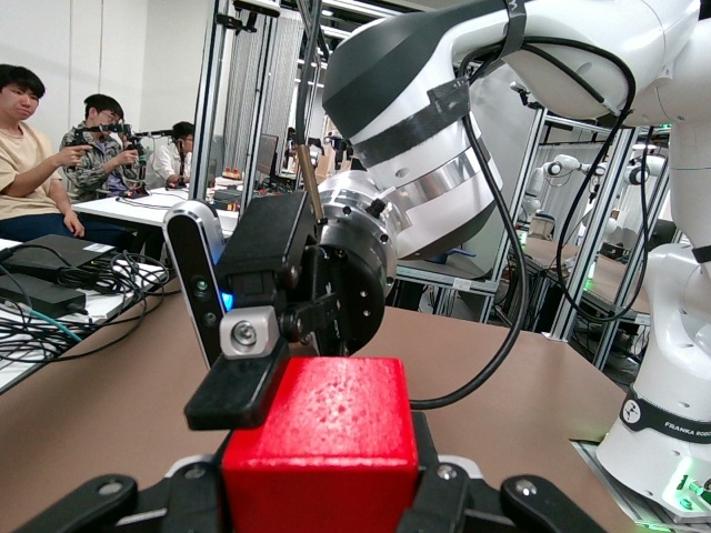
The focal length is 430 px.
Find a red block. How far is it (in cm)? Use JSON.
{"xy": [329, 465], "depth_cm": 10.1}
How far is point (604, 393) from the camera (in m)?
1.098
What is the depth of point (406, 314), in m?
1.392
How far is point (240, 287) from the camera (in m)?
0.150
